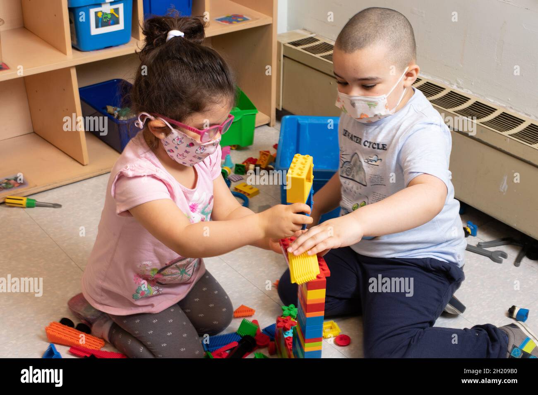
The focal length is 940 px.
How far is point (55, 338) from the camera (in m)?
1.606
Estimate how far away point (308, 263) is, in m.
1.375
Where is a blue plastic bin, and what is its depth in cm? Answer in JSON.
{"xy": [312, 146], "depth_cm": 211.9}
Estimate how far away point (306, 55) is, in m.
2.269
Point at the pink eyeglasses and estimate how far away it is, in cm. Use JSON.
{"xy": [202, 134], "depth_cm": 140.1}
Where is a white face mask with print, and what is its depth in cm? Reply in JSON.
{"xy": [368, 105], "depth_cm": 152.5}
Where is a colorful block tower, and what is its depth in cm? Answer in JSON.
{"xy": [306, 278], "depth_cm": 137.8}
